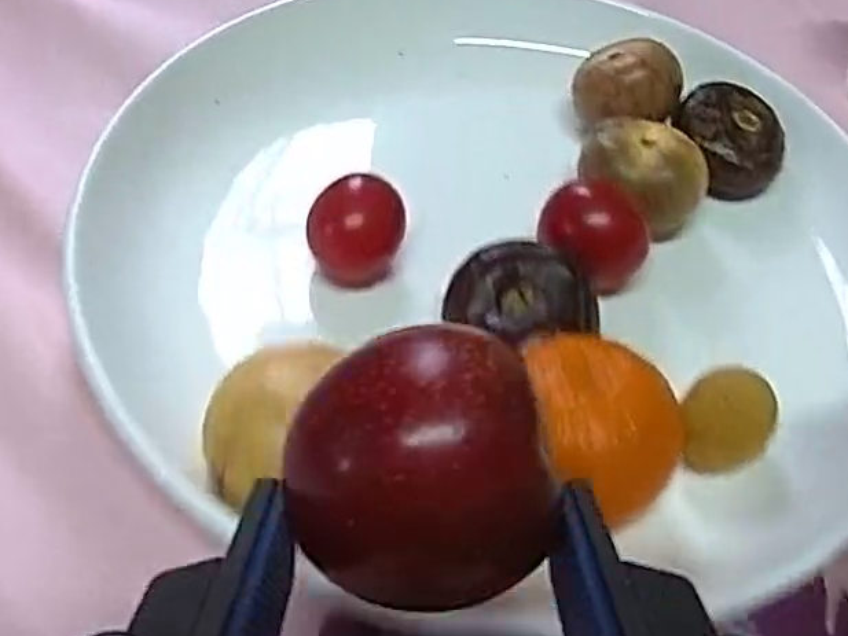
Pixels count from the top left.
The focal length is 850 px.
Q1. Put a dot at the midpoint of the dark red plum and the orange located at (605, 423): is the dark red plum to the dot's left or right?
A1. left

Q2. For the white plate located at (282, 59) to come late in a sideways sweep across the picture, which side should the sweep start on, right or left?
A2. right

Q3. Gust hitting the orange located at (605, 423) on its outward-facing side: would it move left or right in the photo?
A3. left

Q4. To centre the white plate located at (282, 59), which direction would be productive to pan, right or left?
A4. left

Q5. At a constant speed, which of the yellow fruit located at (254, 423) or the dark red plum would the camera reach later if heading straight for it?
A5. the yellow fruit

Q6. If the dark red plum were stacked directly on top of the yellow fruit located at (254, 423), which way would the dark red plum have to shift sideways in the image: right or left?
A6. left

